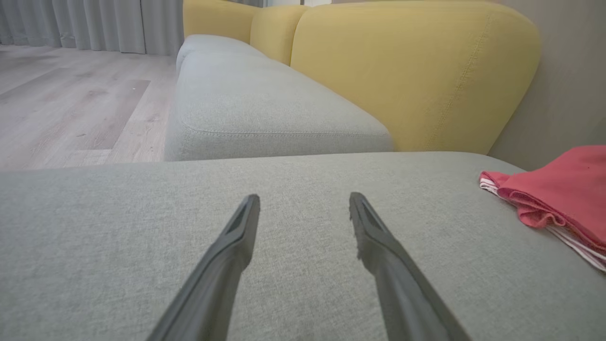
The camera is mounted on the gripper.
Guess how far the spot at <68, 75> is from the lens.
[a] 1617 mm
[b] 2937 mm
a

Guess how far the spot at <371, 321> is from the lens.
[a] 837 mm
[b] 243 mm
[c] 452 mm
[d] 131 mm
d

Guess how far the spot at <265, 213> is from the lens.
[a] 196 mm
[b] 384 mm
a

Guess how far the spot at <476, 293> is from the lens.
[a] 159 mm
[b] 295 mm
a

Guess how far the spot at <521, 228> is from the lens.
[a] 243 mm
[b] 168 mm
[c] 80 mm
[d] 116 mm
a

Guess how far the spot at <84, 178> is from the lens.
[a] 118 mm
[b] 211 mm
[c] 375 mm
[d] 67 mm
b

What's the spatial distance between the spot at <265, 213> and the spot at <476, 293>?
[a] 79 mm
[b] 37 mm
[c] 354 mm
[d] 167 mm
d

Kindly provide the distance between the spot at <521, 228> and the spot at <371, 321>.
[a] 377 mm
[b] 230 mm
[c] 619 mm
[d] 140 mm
b

